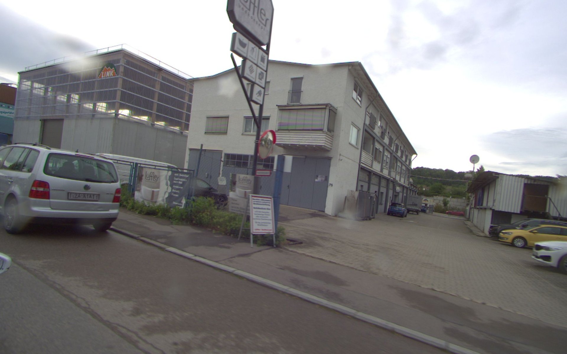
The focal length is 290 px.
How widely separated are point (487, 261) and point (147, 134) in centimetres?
3274

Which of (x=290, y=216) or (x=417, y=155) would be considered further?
(x=417, y=155)

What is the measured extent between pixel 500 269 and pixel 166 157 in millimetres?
33902

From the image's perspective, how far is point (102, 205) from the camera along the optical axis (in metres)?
5.93

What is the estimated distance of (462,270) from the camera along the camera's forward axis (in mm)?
7632

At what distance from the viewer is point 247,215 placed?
747 cm

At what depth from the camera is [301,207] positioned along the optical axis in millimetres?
19793

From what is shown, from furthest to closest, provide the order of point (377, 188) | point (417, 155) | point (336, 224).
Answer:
point (417, 155), point (377, 188), point (336, 224)

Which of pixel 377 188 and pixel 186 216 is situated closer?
pixel 186 216

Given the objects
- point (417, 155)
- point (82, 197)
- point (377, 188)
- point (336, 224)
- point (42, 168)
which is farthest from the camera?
point (417, 155)

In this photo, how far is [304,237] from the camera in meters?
9.26

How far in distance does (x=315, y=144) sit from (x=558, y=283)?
1280 centimetres

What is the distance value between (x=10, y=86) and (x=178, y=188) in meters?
64.2

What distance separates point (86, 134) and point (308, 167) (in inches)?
1058

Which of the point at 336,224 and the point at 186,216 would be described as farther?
the point at 336,224

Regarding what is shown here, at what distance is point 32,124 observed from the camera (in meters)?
39.6

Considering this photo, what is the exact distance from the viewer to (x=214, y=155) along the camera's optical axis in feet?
79.0

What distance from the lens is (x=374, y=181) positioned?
95.9 ft

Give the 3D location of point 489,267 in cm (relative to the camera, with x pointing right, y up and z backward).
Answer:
(616, -238, -878)

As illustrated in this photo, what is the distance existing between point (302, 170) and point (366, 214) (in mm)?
5415

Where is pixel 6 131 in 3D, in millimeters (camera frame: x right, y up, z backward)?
(-47107, 8671, -49257)

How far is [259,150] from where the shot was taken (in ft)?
25.3

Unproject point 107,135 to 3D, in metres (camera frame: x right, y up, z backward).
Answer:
(-18.29, 4.94, -30.05)
